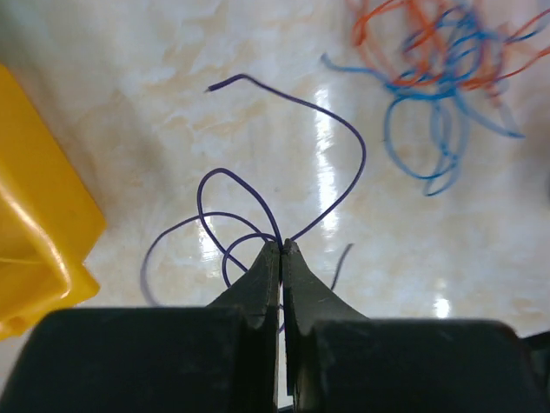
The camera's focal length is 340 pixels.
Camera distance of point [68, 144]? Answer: 19.9cm
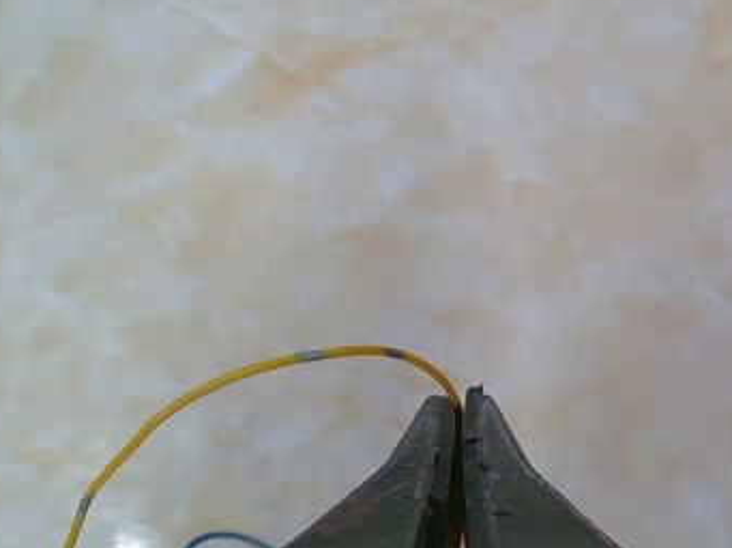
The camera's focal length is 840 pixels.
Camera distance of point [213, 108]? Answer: 32.7cm
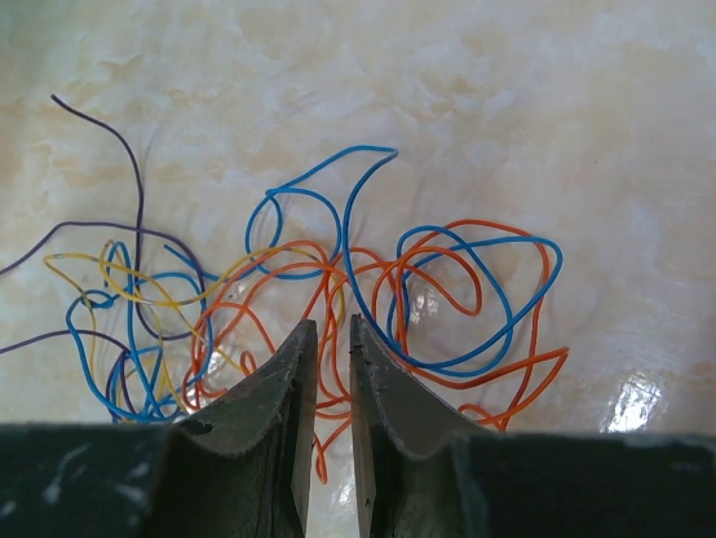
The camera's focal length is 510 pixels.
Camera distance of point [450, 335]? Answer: 20.3cm
